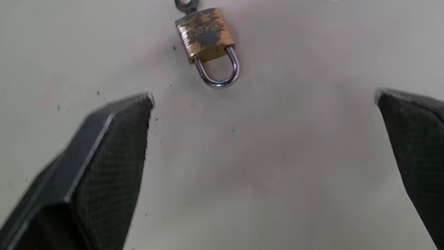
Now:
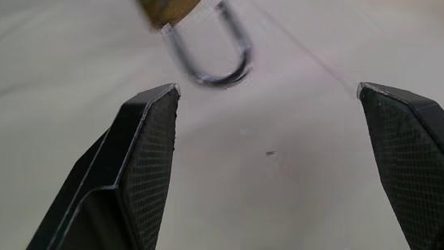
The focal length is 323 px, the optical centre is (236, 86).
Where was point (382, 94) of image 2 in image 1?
on the gripper
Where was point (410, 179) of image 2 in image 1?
on the gripper
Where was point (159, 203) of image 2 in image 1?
on the gripper
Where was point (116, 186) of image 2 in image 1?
on the gripper
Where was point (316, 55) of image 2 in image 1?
out of view
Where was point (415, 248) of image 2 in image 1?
on the gripper
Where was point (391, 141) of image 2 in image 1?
on the gripper
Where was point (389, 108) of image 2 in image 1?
on the gripper
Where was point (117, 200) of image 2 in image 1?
on the gripper
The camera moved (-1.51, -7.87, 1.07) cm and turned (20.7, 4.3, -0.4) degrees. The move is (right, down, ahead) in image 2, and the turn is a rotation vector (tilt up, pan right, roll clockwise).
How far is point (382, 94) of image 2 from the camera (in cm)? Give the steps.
Same point in image 1: it moves with the camera, so can't triangulate
Estimated depth ≈ 8.6 cm
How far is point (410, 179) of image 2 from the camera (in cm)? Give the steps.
Same point in image 1: it moves with the camera, so can't triangulate
Estimated depth ≈ 7.3 cm
